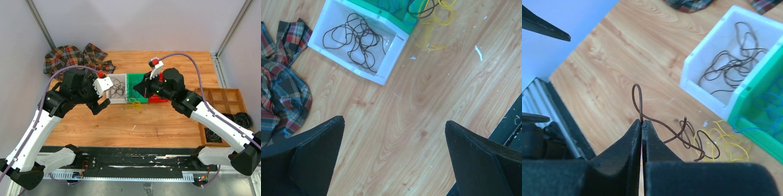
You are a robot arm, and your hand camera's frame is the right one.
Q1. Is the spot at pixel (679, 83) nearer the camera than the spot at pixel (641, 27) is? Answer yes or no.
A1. yes

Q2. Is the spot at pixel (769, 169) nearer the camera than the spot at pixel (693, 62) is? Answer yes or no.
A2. yes

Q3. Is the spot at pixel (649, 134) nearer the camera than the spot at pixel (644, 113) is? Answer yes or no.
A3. yes

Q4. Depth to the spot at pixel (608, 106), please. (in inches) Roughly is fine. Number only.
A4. 21

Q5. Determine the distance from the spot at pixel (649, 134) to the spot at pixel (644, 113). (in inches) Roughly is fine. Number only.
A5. 15

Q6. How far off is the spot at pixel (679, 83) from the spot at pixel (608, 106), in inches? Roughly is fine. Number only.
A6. 7

